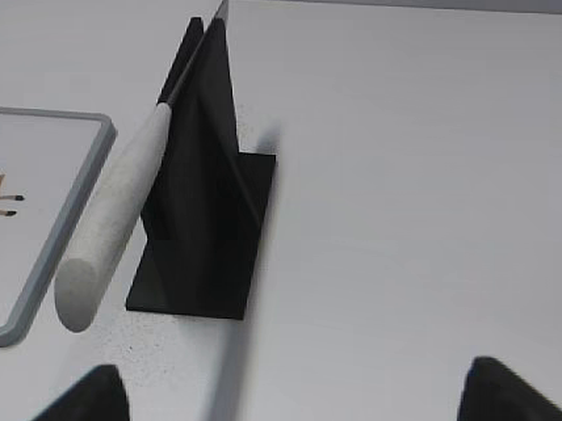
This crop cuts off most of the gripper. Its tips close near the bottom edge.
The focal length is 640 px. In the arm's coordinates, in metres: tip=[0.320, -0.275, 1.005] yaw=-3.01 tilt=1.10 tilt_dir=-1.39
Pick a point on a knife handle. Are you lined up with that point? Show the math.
Knife handle: at (117, 206)
Going straight down, the gripper lands: below the picture
Error right in the picture ≈ -0.082 m
Error up in the picture ≈ 0.142 m
Picture right, in the arm's axes = (cos(yaw), sin(yaw)) = (cos(-3.01), sin(-3.01)) = (-0.991, -0.131)
Picture up, in the arm's axes = (-sin(yaw), cos(yaw)) = (0.131, -0.991)
Move = error right × picture right + error up × picture up = -0.082 × (-0.991, -0.131) + 0.142 × (0.131, -0.991) = (0.100, -0.130) m
Target = tip + move = (0.320, -0.275) + (0.100, -0.130) = (0.420, -0.405) m
Length of the move = √(0.100² + (-0.130)²) = 0.164 m
Lined up (within 0.02 m)? 0.164 ≥ 0.02, so no
